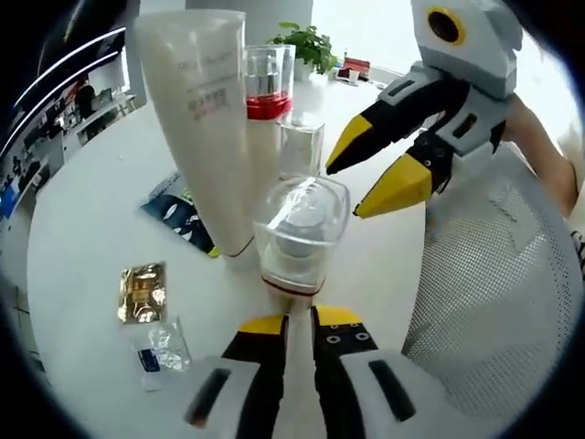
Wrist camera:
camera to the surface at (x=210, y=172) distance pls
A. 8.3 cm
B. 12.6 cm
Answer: A.
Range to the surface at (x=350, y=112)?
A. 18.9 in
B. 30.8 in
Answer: A.
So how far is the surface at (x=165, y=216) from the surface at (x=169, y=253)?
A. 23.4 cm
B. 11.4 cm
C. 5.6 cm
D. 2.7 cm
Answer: C.
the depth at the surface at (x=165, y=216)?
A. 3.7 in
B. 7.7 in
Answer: B.
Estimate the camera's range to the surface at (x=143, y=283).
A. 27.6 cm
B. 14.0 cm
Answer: B.
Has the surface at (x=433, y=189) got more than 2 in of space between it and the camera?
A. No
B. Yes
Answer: B.
